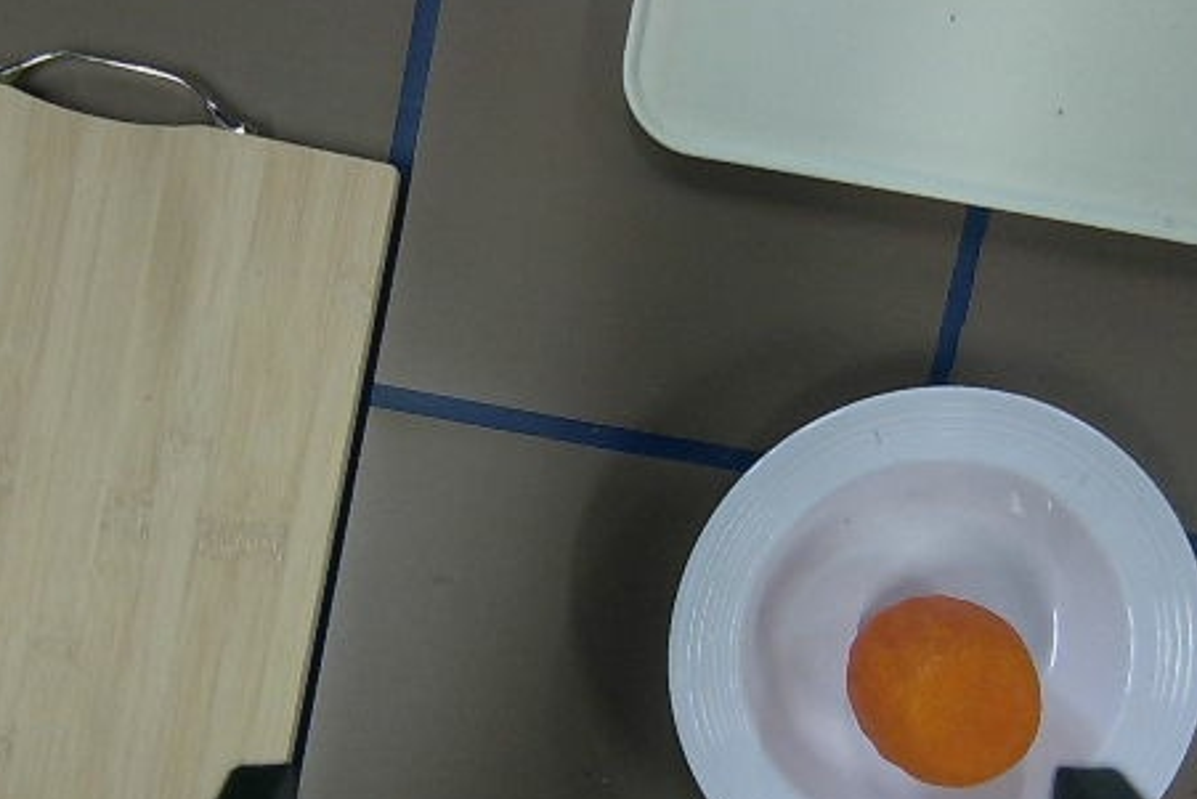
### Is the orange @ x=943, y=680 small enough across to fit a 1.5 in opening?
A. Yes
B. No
B. No

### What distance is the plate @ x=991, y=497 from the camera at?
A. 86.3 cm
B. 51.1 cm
B. 51.1 cm

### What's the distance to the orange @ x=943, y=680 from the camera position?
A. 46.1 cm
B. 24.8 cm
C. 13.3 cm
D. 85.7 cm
A. 46.1 cm

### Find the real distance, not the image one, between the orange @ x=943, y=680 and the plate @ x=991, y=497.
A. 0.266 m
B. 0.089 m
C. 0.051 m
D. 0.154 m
B. 0.089 m

